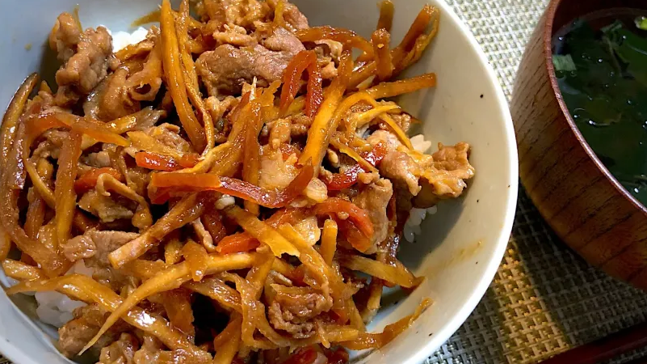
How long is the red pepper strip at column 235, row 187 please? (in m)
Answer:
0.040
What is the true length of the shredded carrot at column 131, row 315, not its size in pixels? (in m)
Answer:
0.052
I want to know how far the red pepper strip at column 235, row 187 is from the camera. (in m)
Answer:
0.198
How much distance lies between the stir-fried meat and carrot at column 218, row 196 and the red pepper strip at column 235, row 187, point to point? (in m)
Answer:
0.007
